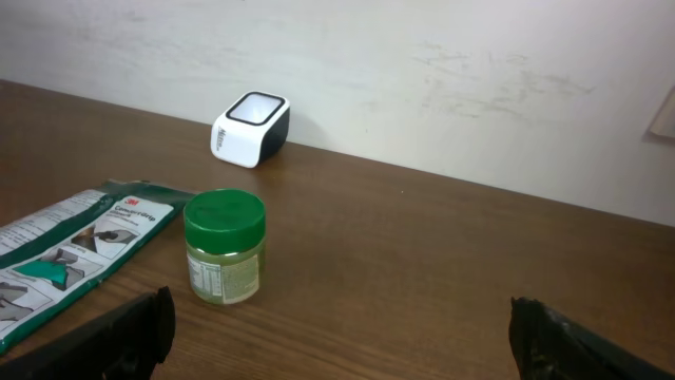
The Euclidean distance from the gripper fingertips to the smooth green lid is 8.2 inches.
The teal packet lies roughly 13.1 inches from the fingertips.
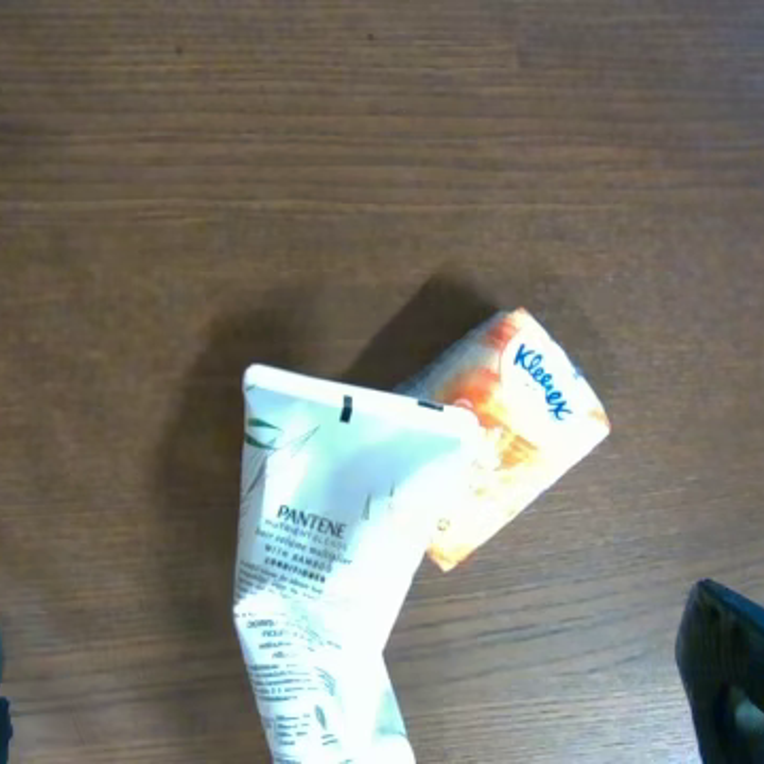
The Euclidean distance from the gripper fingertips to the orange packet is 5.4 inches.
